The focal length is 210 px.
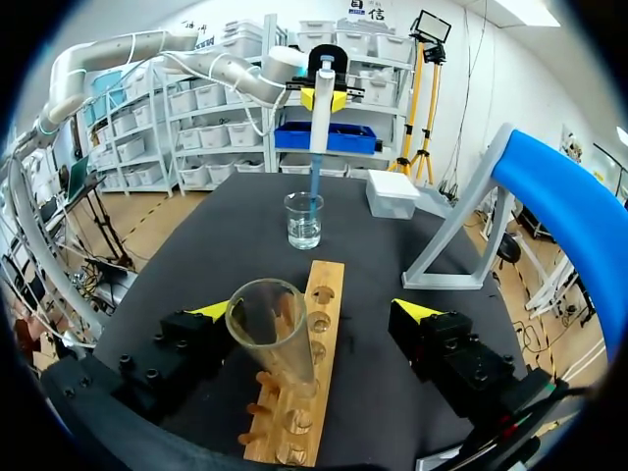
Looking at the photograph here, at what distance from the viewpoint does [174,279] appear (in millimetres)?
287

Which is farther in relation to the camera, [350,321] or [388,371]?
[350,321]

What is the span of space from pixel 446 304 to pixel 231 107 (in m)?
1.967

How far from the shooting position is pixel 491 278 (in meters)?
0.299

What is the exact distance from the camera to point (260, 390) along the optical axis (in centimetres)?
17.4

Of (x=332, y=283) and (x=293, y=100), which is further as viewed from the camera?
(x=293, y=100)

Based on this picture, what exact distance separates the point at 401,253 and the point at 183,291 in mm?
386

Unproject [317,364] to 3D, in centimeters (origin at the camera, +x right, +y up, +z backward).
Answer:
(0.0, -10.4, -13.5)

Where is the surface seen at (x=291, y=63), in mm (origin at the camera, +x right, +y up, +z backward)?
(-60, 385, -365)

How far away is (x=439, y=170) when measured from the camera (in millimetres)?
2116

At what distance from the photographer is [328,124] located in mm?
262

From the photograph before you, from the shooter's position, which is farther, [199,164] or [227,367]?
[199,164]

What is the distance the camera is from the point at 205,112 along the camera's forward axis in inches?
59.66

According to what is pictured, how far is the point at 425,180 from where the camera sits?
2.140 metres

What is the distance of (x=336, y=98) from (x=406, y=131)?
146.7cm

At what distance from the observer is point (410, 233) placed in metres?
0.411

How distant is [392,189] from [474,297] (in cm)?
28.1
